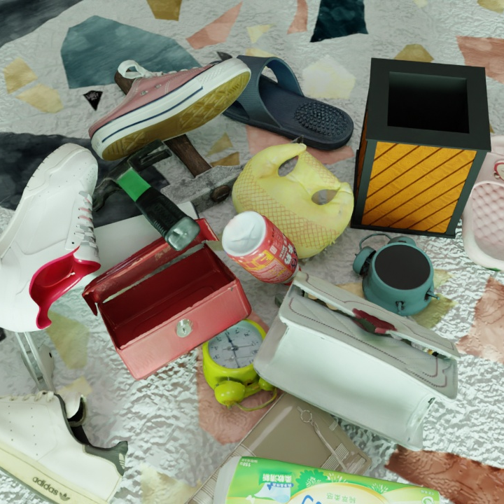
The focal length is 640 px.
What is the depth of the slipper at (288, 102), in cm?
95.6
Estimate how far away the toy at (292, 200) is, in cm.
83.5
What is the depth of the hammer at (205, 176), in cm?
95.6
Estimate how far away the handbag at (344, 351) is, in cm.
68.9
